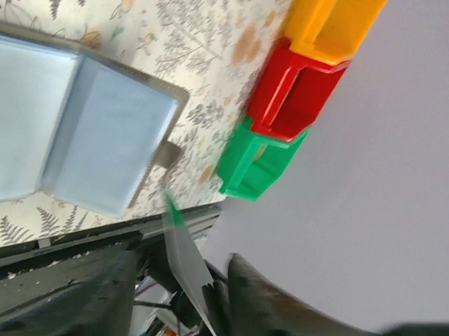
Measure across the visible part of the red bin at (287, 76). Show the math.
Actual size: about 11.6 cm
Edge pixels: (270, 137), (310, 59)
Size in the image = sqrt((310 - 270)^2 + (137 - 59)^2) = 88 px
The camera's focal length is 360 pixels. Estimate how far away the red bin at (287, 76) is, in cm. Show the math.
Depth = focal length * actual size / size in the image = 360 * 11.6 / 88 = 47.5 cm
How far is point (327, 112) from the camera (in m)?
0.74
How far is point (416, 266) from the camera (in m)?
0.71
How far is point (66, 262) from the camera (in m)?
0.36
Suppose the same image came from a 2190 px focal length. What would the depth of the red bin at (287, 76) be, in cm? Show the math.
Depth = focal length * actual size / size in the image = 2190 * 11.6 / 88 = 288.7 cm
